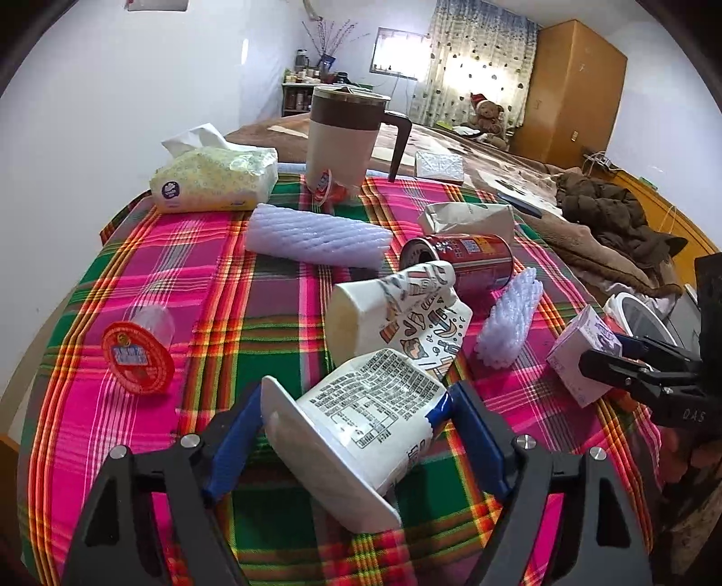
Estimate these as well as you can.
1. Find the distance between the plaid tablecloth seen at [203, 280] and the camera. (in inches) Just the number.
7.3
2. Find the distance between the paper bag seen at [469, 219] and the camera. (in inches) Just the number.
8.9
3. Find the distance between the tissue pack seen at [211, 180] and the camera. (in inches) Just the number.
9.1
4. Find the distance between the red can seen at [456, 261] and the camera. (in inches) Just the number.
6.7
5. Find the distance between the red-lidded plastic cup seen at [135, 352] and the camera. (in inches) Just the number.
4.1
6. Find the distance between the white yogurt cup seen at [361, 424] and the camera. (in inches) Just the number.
3.6
